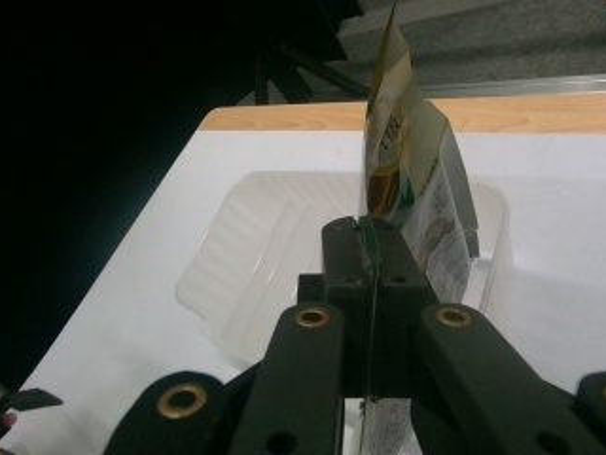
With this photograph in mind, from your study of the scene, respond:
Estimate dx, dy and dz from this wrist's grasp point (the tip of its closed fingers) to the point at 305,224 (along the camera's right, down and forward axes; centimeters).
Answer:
(-1.1, -0.9, 24.0)

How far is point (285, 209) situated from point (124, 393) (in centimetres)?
26.9

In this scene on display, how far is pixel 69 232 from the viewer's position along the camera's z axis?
36.49 inches

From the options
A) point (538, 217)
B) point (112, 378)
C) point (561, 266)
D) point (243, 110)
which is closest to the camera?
point (561, 266)

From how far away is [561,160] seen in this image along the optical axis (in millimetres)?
311

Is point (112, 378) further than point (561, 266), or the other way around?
point (112, 378)

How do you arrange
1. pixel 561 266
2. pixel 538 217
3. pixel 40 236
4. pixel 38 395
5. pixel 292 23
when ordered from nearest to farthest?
pixel 561 266, pixel 538 217, pixel 38 395, pixel 40 236, pixel 292 23

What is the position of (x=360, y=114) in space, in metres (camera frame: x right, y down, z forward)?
(0.070, -0.137, 0.496)

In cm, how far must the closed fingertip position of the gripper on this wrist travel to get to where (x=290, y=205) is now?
25.6

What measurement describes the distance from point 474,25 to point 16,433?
5.540ft

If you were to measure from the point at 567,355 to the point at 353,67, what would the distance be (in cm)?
166.4

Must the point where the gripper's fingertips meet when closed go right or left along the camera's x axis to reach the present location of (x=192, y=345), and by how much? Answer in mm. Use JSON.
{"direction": "left", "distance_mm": 126}

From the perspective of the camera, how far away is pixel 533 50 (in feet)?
4.163

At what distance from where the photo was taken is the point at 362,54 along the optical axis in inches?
68.82

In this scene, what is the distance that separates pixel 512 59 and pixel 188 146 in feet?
3.759

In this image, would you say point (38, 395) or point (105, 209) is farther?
point (105, 209)

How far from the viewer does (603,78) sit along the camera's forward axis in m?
1.070

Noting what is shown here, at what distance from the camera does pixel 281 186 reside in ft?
1.183

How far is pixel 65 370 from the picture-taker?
52.0cm

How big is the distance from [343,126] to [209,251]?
0.244 m

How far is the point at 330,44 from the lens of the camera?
157.1 cm

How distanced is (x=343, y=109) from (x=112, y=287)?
0.386 metres

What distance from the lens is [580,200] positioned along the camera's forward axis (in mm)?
288

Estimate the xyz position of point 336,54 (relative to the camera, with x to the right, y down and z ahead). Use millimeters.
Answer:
(130, -676, 1597)

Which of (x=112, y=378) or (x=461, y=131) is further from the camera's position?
(x=112, y=378)

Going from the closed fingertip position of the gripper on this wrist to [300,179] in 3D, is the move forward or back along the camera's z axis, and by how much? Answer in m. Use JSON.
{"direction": "forward", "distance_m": 0.224}

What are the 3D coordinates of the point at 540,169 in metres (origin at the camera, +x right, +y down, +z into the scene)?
(0.188, -0.046, 0.316)
